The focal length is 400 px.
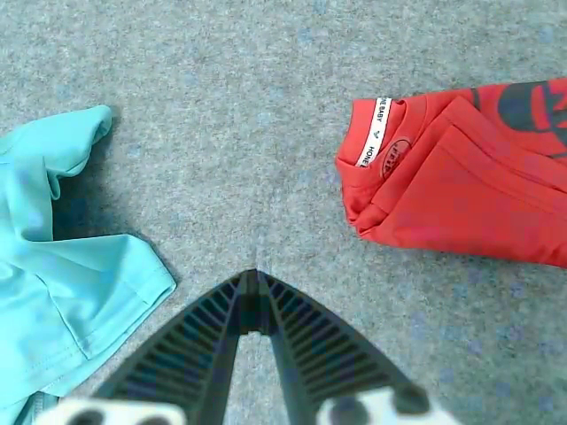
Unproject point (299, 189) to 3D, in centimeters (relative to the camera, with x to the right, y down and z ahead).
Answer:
(1.3, -1.9, 30.9)

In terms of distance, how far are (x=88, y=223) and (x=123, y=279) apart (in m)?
0.06

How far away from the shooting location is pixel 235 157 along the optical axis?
1.056ft

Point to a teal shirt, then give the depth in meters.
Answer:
(61, 266), 0.275 meters

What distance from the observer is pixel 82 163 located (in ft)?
1.04

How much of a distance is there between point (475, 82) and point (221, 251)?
0.23 metres

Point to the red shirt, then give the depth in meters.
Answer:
[461,199], 0.267 meters

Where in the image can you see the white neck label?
(373, 132)

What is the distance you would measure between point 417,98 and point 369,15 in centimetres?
9.1

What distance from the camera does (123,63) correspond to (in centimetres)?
35.0

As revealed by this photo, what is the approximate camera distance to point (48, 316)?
0.977ft

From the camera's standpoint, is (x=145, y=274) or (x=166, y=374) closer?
(x=166, y=374)

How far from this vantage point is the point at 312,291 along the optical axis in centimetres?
29.7

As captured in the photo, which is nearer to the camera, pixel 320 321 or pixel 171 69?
pixel 320 321

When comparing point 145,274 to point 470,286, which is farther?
point 145,274

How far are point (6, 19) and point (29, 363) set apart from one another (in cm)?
31.6

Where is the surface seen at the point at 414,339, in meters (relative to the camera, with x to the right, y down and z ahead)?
(0.093, 0.088, 0.281)

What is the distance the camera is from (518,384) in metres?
0.27

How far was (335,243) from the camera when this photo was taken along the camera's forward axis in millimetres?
299

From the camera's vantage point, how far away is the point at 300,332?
10.1cm
